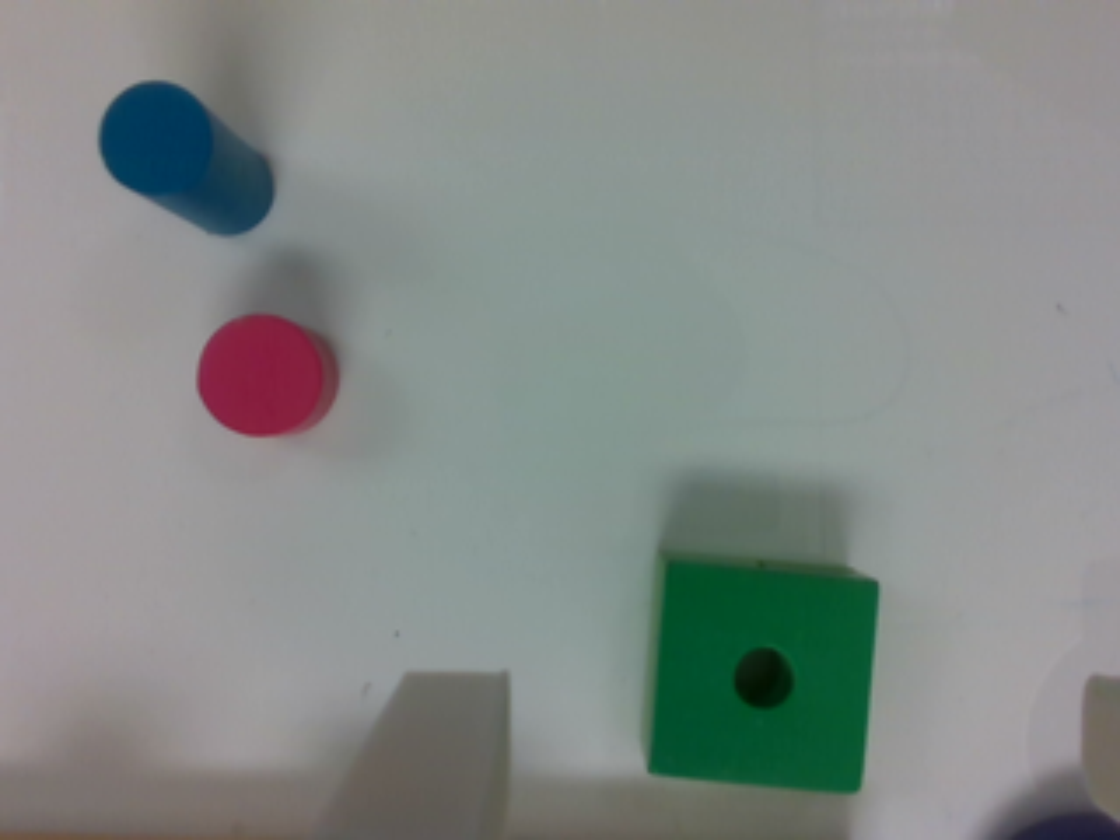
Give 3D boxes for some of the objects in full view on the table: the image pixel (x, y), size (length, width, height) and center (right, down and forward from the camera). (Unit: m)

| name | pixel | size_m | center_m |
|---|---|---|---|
| blue cylinder | [159, 141] | [0.031, 0.028, 0.057] | [-0.100, -0.070, 0.301] |
| green block with hole | [764, 670] | [0.062, 0.060, 0.030] | [0.057, 0.071, 0.316] |

